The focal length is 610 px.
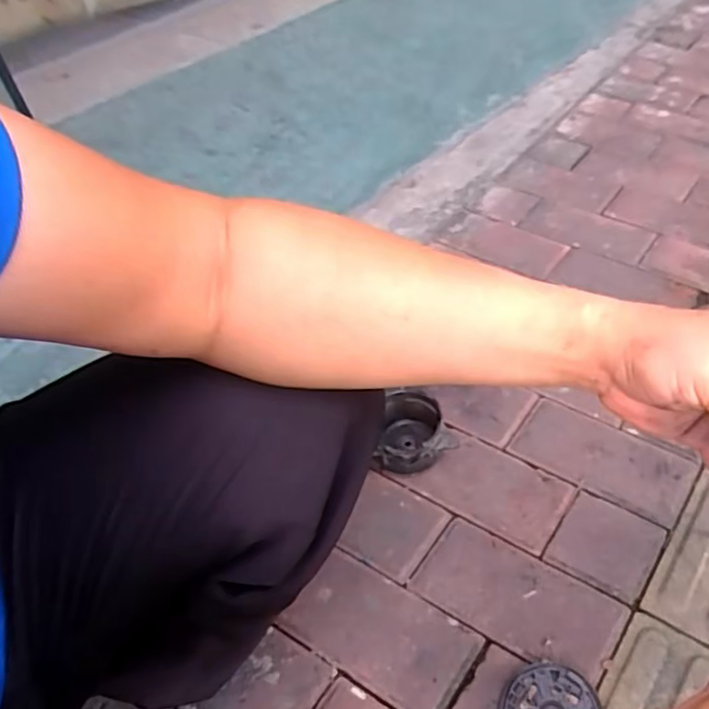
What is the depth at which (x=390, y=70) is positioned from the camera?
1.446m

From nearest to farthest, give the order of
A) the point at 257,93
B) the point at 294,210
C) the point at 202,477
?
1. the point at 294,210
2. the point at 202,477
3. the point at 257,93

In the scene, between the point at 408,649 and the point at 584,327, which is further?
the point at 408,649

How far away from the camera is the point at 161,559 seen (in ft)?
1.346

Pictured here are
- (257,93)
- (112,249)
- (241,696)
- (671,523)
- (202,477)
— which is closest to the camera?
(112,249)

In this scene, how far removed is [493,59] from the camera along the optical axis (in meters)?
1.576

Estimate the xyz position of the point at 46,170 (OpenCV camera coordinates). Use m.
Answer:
(-0.117, -0.067, 0.267)

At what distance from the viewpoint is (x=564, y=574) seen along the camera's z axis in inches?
25.79

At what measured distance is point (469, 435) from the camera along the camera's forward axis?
2.672 feet

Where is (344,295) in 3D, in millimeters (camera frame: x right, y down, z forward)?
(-3, -28, 333)

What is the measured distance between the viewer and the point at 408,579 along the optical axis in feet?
2.217

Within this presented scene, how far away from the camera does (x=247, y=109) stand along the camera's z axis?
130.6cm

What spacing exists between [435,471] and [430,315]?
0.484m

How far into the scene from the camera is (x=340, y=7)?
5.213 feet

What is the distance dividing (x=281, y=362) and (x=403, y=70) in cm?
127.9

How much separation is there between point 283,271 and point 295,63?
118.9cm

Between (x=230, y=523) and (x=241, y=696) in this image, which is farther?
(x=241, y=696)

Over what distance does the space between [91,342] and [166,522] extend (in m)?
0.132

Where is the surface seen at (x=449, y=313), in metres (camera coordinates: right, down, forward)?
(0.052, -0.019, 0.330)

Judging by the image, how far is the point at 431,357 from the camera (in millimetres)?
338

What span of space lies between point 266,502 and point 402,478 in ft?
1.342

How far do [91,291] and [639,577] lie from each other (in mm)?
630

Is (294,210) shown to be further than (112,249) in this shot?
Yes
